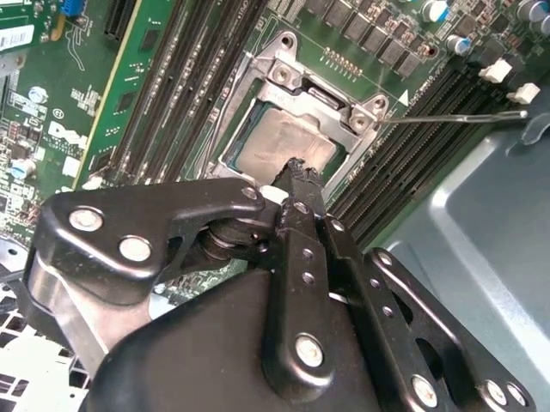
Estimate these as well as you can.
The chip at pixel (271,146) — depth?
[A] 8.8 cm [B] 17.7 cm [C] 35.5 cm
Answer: B
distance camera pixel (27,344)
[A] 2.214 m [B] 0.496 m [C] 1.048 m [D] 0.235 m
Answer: D
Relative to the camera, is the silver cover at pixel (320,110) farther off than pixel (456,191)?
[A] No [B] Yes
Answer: A
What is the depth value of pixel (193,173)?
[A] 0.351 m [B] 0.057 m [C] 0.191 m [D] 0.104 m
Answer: C
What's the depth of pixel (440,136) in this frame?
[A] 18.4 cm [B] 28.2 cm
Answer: A
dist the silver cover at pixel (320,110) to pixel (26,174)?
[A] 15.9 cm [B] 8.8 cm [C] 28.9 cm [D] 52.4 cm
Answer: A
